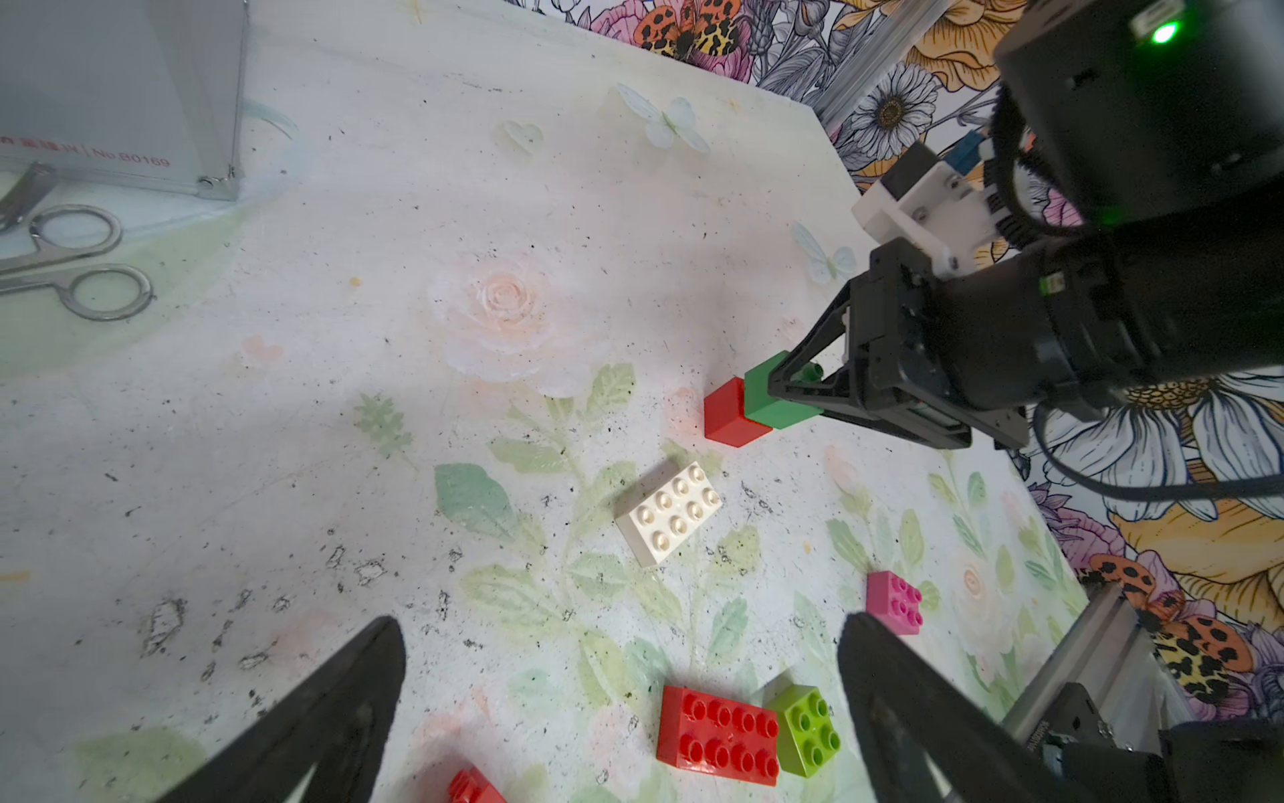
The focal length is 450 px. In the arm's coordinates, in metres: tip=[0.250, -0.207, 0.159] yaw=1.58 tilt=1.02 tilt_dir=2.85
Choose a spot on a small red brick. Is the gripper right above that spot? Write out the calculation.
Small red brick: pixel (733, 413)
Going straight down, the gripper lands at: (486, 641)
Gap right in the image ≈ 0.144 m
Gap up in the image ≈ 0.132 m
Image right, in the arm's axes = (cos(yaw), sin(yaw)) = (cos(1.58), sin(1.58)) = (-0.009, 1.000)
Image up, in the arm's axes = (-sin(yaw), cos(yaw)) = (-1.000, -0.009)
Move = gap right × image right + gap up × image up = 0.144 × (-0.009, 1.000) + 0.132 × (-1.000, -0.009) = (-0.133, 0.143) m
New position = tip + move = (0.250, -0.207) + (-0.133, 0.143) = (0.117, -0.064) m
Length of the move = √((-0.133)² + 0.143²) = 0.195 m
Lined up (within 0.02 m)? 0.195 ≥ 0.02, so no
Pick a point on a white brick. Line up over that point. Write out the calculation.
White brick: pixel (667, 511)
Going straight down, the gripper lands at: (486, 641)
Gap right in the image ≈ 0.095 m
Gap up in the image ≈ 0.065 m
Image right, in the arm's axes = (cos(yaw), sin(yaw)) = (cos(1.58), sin(1.58)) = (-0.009, 1.000)
Image up, in the arm's axes = (-sin(yaw), cos(yaw)) = (-1.000, -0.009)
Move = gap right × image right + gap up × image up = 0.095 × (-0.009, 1.000) + 0.065 × (-1.000, -0.009) = (-0.066, 0.094) m
New position = tip + move = (0.250, -0.207) + (-0.066, 0.094) = (0.184, -0.113) m
Length of the move = √((-0.066)² + 0.094²) = 0.115 m
Lined up before moving (within 0.02 m)? 0.115 ≥ 0.02, so no
